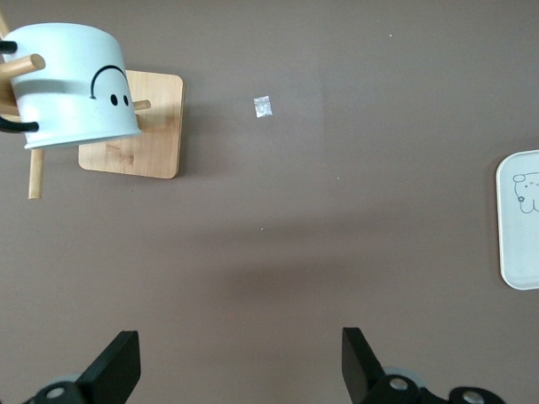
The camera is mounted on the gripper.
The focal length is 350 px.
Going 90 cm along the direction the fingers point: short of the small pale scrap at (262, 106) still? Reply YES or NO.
NO
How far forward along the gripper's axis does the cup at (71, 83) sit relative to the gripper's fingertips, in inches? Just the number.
4.4
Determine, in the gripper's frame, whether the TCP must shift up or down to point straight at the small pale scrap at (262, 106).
up
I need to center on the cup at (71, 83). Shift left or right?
left
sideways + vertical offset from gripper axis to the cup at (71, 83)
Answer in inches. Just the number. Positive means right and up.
[-5.4, 5.8]
